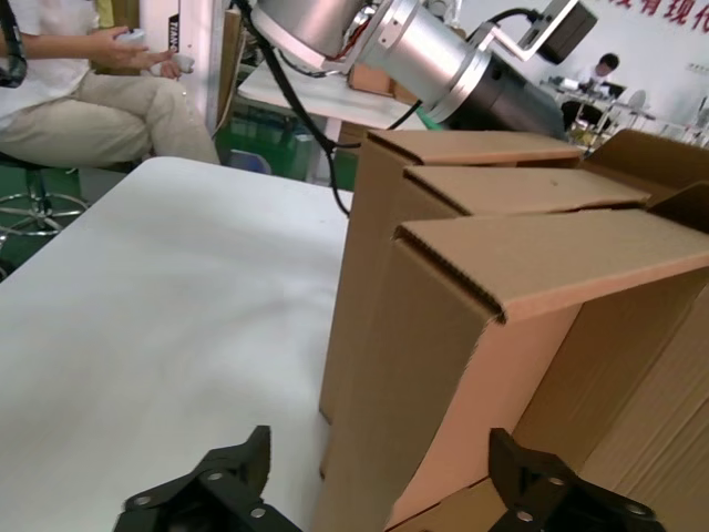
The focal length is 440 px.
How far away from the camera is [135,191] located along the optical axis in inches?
22.70

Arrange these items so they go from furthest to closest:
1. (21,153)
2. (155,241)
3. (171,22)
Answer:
(171,22) → (21,153) → (155,241)

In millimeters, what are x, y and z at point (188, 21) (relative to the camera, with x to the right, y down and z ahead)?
(-518, -762, 1325)

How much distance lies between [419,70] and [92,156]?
3.616 ft

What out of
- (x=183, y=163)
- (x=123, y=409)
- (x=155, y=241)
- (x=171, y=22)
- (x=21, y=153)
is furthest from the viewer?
(x=171, y=22)

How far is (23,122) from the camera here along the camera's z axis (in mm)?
1024

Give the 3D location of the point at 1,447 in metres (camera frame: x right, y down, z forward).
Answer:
(-0.230, 0.115, 0.278)

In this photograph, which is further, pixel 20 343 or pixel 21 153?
pixel 21 153

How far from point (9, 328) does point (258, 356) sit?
0.204m

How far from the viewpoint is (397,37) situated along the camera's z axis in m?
0.327

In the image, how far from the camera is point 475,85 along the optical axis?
13.52 inches

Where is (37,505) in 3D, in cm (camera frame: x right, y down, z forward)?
(-19.0, 14.1, 25.5)

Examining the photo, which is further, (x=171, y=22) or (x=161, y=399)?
(x=171, y=22)

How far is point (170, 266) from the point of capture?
0.468 meters

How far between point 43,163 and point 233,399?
3.628 feet

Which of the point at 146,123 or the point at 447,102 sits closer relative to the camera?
the point at 447,102

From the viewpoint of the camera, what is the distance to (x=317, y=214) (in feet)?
2.150

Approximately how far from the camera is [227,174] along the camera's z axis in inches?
27.00

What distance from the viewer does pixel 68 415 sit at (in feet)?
1.003

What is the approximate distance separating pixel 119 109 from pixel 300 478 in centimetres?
117.8

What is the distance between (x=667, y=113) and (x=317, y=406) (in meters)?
6.173

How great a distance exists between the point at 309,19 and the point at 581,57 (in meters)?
5.536

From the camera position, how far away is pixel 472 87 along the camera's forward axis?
1.126 feet
